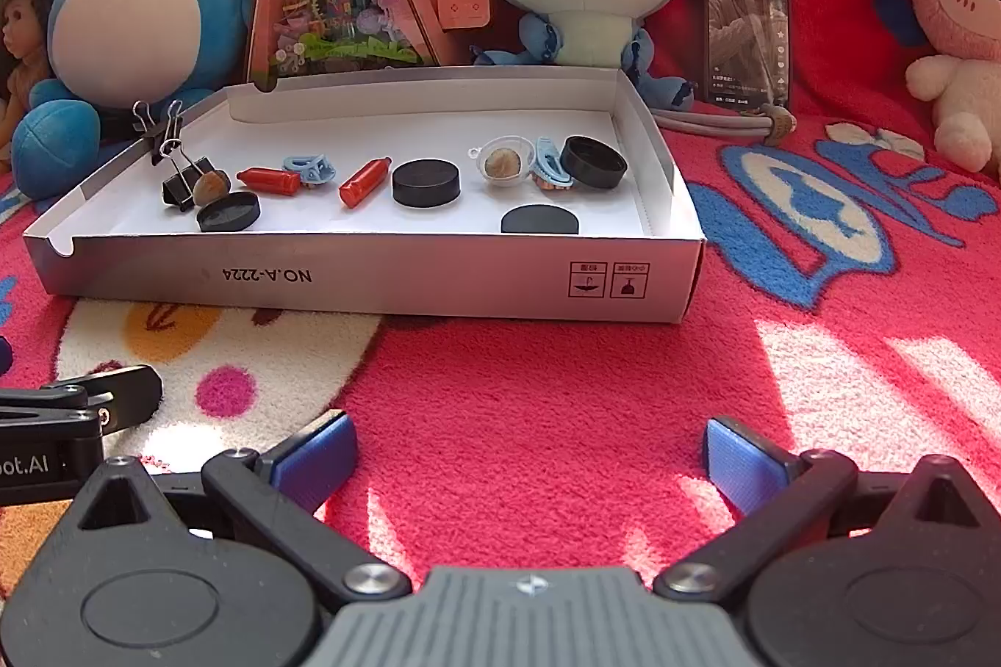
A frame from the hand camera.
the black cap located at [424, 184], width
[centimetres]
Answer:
approx. 3.3 cm
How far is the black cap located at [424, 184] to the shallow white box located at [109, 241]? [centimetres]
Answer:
approx. 14.7 cm
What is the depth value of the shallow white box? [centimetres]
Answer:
approx. 17.3 cm
